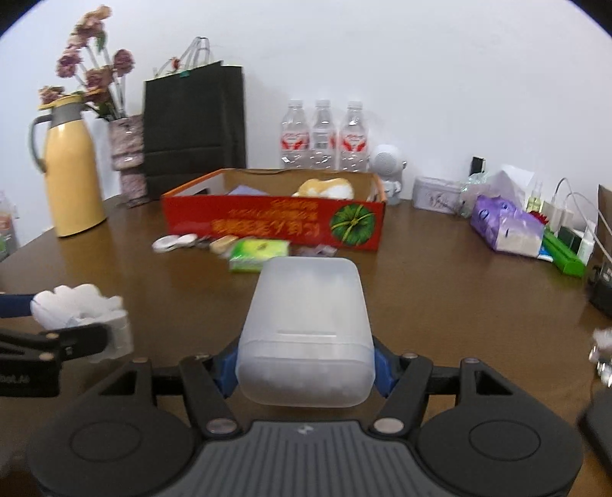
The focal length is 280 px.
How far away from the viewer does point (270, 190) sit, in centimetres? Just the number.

59.0

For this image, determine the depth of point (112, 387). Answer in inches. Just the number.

2.7

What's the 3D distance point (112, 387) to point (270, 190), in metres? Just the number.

0.565

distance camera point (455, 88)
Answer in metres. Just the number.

0.492

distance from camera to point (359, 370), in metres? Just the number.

0.106

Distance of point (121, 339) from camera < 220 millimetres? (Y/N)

Y

